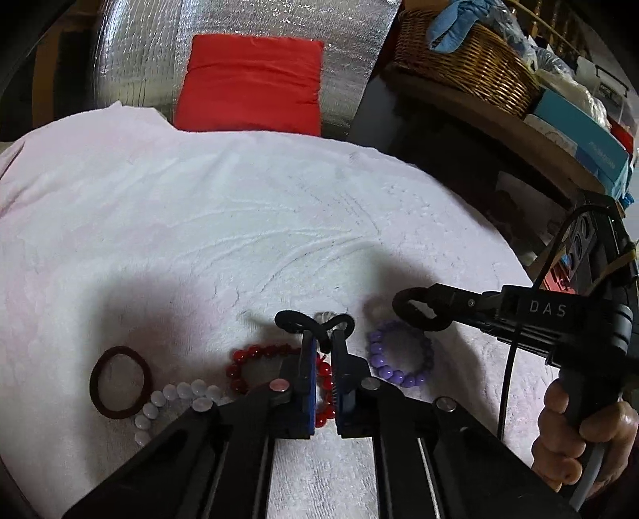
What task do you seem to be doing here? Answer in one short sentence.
I seem to be handling bracelets and a dark ring laid out on a pale cloth.
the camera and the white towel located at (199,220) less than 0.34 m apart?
Yes.
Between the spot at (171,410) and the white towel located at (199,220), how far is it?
About 0.166 m.
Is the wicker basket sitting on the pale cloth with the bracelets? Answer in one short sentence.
No, the wicker basket is on a separate surface at the upper right.
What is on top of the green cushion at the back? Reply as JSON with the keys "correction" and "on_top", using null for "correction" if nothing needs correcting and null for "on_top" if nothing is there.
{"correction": "The cushion at the back is red, not green.", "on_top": null}
